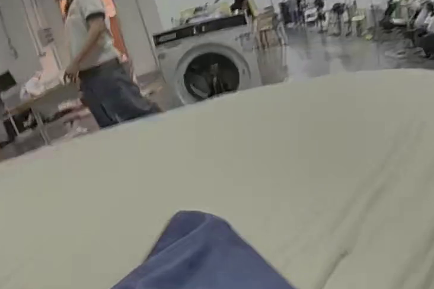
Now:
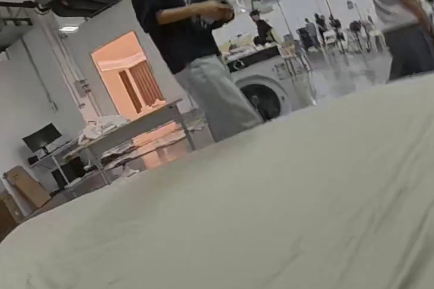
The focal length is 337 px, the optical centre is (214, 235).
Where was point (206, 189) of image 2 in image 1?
[103, 187]
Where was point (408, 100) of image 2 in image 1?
[384, 99]
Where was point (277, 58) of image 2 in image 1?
[243, 27]
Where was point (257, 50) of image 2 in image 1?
[222, 16]
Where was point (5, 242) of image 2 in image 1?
out of view
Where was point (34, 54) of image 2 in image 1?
out of view
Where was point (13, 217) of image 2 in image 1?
out of view
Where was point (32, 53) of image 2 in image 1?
out of view
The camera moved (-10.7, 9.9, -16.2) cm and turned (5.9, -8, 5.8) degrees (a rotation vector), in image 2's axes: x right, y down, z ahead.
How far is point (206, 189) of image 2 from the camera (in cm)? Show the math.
In image 1: (103, 187)
Lens distortion: too large to triangulate
Depth by eye: about 79.3 cm
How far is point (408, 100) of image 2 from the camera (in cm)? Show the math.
In image 1: (384, 99)
Lens distortion: too large to triangulate
Depth by eye: about 79.2 cm
